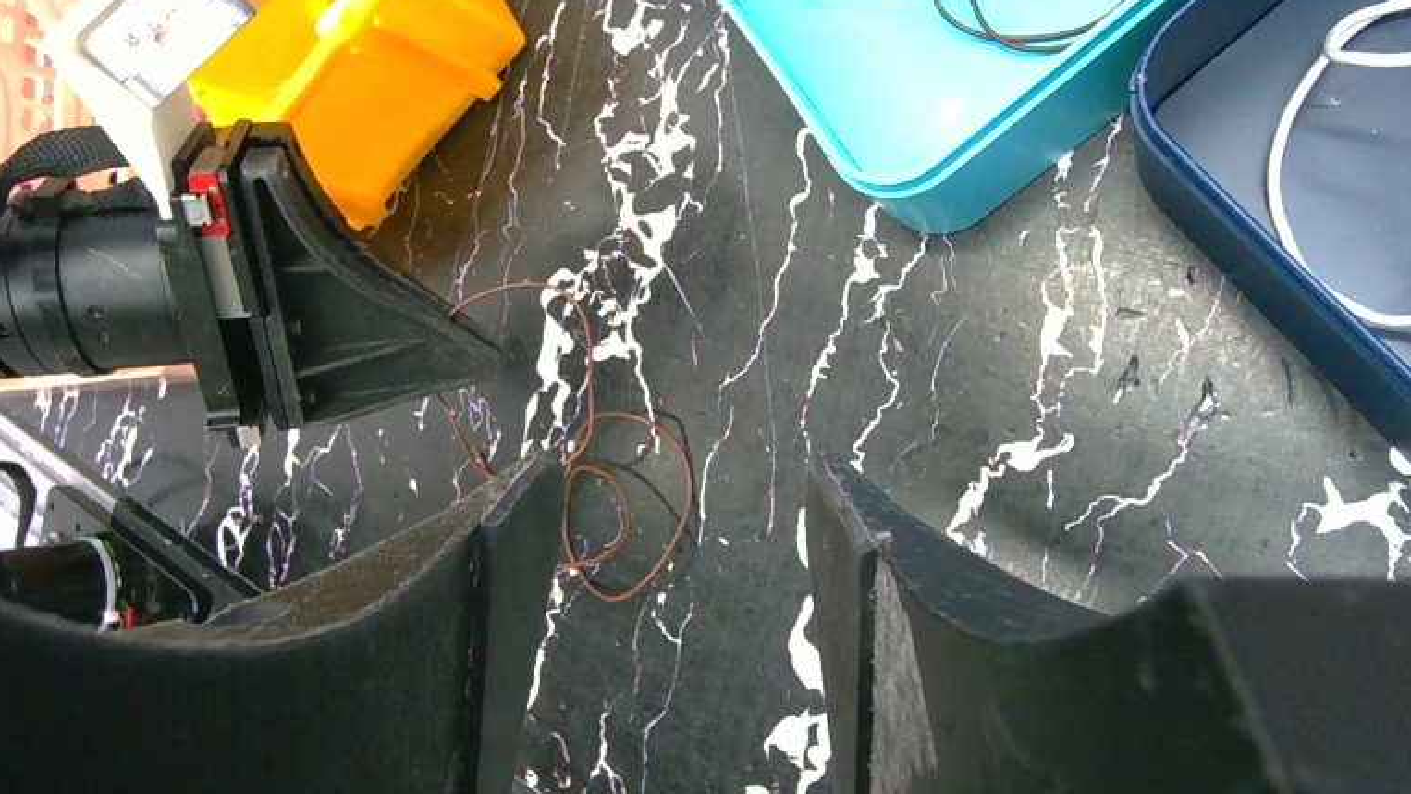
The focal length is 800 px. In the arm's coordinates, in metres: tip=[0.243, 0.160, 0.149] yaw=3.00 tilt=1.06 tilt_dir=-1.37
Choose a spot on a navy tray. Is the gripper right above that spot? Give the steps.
Navy tray: at (1397, 141)
Going straight down, the gripper lands at: (903, 457)
Offset right in the picture ≈ 0.134 m
Offset up in the picture ≈ 0.081 m
Picture right, in the arm's axes = (cos(yaw), sin(yaw)) = (cos(3.00), sin(3.00)) = (-0.990, 0.141)
Picture up, in the arm's axes = (-sin(yaw), cos(yaw)) = (-0.141, -0.990)
Move = offset right × picture right + offset up × picture up = 0.134 × (-0.990, 0.141) + 0.081 × (-0.141, -0.990) = (-0.144, -0.061) m
Target = tip + move = (0.243, 0.160) + (-0.144, -0.061) = (0.099, 0.099) m
Length of the move = √((-0.144)² + (-0.061)²) = 0.156 m
Lined up (within 0.02 m)? 0.156 ≥ 0.02, so no
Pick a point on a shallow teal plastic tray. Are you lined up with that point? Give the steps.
Shallow teal plastic tray: at (940, 113)
Going straight down, the gripper lands at: (903, 457)
Offset right in the picture ≈ 0.018 m
Offset up in the picture ≈ 0.113 m
Picture right, in the arm's axes = (cos(yaw), sin(yaw)) = (cos(3.00), sin(3.00)) = (-0.990, 0.141)
Picture up, in the arm's axes = (-sin(yaw), cos(yaw)) = (-0.141, -0.990)
Move = offset right × picture right + offset up × picture up = 0.018 × (-0.990, 0.141) + 0.113 × (-0.141, -0.990) = (-0.034, -0.109) m
Target = tip + move = (0.243, 0.160) + (-0.034, -0.109) = (0.209, 0.051) m
Length of the move = √((-0.034)² + (-0.109)²) = 0.114 m
Lined up (within 0.02 m)? 0.114 ≥ 0.02, so no
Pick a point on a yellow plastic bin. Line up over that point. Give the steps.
Yellow plastic bin: at (378, 39)
Going straight down, the gripper lands at: (903, 457)
Offset right in the picture ≈ -0.176 m
Offset up in the picture ≈ 0.161 m
Picture right, in the arm's axes = (cos(yaw), sin(yaw)) = (cos(3.00), sin(3.00)) = (-0.990, 0.141)
Picture up, in the arm's axes = (-sin(yaw), cos(yaw)) = (-0.141, -0.990)
Move = offset right × picture right + offset up × picture up = -0.176 × (-0.990, 0.141) + 0.161 × (-0.141, -0.990) = (0.152, -0.184) m
Target = tip + move = (0.243, 0.160) + (0.152, -0.184) = (0.395, -0.024) m
Length of the move = √(0.152² + (-0.184)²) = 0.239 m
Lined up before moving (within 0.02 m)? 0.239 ≥ 0.02, so no
